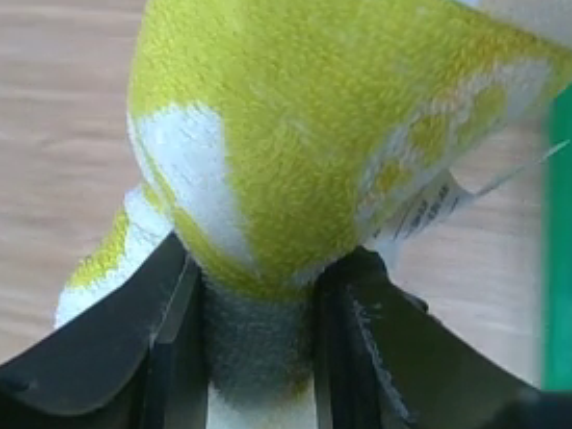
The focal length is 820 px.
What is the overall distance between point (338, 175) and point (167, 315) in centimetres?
2.8

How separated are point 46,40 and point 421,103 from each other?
1.068 ft

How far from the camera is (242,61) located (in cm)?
10.1

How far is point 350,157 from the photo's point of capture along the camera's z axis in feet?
0.346

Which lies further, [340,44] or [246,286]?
[246,286]

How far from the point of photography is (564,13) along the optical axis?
4.04 inches

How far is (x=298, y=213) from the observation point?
0.360 ft

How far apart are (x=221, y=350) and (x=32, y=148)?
301mm

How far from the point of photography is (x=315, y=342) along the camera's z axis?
0.131m

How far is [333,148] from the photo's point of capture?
10.5 centimetres

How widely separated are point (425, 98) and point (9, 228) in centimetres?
34.8

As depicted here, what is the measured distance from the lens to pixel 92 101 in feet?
1.264

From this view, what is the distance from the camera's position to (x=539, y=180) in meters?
0.315

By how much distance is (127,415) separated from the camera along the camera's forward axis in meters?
0.072

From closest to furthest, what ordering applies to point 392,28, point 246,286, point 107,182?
point 392,28, point 246,286, point 107,182

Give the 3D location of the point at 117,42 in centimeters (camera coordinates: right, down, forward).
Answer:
(-7.9, -8.1, 37.7)

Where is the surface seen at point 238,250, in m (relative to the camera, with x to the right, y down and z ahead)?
(-0.007, 0.005, 0.114)

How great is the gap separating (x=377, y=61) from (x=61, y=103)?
0.320 metres

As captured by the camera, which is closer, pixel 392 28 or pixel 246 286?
pixel 392 28

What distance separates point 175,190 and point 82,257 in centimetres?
29.8

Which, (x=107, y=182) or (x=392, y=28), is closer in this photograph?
(x=392, y=28)

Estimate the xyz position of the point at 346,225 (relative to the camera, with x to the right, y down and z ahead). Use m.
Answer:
(0.008, 0.001, 0.114)

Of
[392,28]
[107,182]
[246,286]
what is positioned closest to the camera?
[392,28]
